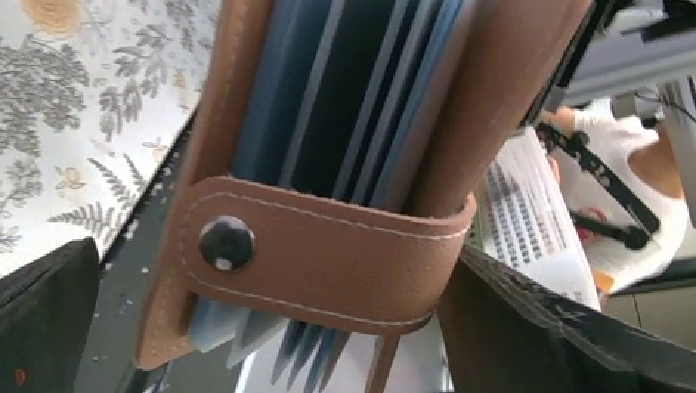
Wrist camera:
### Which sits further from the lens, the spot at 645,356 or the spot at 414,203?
The spot at 414,203

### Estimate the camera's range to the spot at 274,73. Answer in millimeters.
108 millimetres

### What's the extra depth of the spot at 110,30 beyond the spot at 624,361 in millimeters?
253 millimetres

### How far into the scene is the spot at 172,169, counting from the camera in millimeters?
364 millimetres

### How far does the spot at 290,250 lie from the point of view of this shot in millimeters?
105 millimetres

